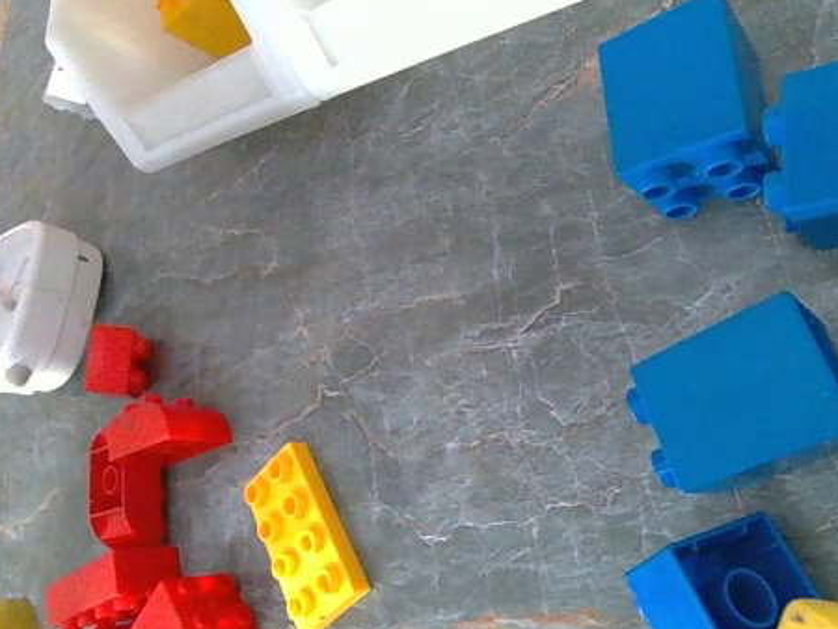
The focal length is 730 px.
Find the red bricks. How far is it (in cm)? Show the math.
Pixel: (148, 555)
Opposite edges: (51, 624), (178, 551)
Span in the image = sqrt((178 - 51)**2 + (624 - 551)**2) = 146 px
Real span ~ 6.9 cm
Depth = focal length * real span / span in the image = 730 * 6.9 / 146 = 34.5 cm
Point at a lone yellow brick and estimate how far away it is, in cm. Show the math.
Pixel: (306, 538)
Opposite edges: (268, 462), (338, 617)
Span in the image = sqrt((338 - 268)**2 + (617 - 462)**2) = 170 px
Real span ~ 6.3 cm
Depth = focal length * real span / span in the image = 730 * 6.3 / 170 = 27.1 cm
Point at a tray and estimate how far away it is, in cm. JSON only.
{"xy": [362, 15], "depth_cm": 23.7}
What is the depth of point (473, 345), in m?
0.241
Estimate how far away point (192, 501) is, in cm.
32.8
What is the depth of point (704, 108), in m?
0.170
